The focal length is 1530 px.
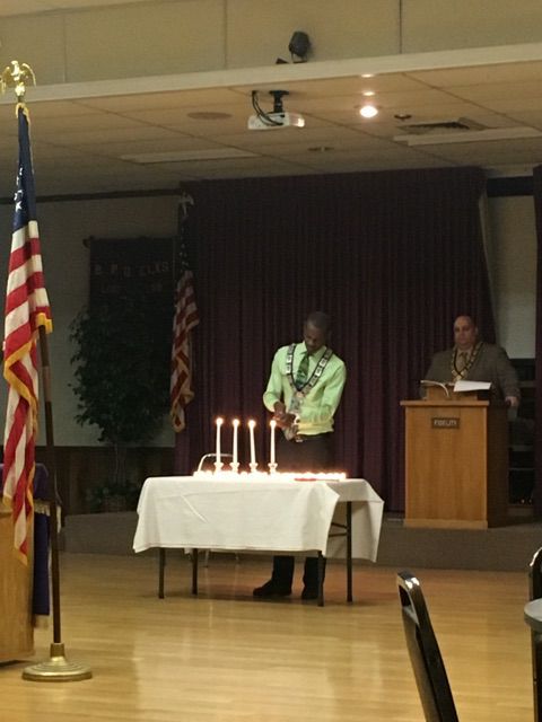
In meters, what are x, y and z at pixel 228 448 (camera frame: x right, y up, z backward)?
(-0.38, -0.79, -13.75)

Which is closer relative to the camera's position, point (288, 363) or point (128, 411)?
point (288, 363)

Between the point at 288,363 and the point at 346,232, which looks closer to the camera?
the point at 288,363

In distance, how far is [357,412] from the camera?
44.3ft

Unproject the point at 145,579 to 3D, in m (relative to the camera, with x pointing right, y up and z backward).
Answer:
(-0.89, -1.54, -10.78)

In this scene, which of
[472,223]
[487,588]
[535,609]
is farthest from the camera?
[472,223]

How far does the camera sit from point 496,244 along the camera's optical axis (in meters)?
13.4

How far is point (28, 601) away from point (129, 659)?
0.60m

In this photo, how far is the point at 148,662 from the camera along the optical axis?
733cm

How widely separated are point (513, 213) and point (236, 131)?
10.5 ft

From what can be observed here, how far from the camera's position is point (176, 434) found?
46.2 feet

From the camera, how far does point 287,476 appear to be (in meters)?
9.20

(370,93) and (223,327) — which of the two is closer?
(370,93)

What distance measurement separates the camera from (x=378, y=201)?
1348 centimetres

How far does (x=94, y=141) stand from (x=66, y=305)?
375 cm

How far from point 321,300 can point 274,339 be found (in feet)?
1.87

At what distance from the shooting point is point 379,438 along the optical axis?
13375 millimetres

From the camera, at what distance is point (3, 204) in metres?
15.4

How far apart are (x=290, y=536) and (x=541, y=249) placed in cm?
498

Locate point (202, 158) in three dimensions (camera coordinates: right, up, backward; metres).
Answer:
(-0.57, 1.68, -12.66)

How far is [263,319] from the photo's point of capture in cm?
1389

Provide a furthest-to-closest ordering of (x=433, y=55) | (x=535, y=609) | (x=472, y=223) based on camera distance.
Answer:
1. (x=472, y=223)
2. (x=433, y=55)
3. (x=535, y=609)

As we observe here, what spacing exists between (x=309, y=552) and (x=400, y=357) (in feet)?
14.3
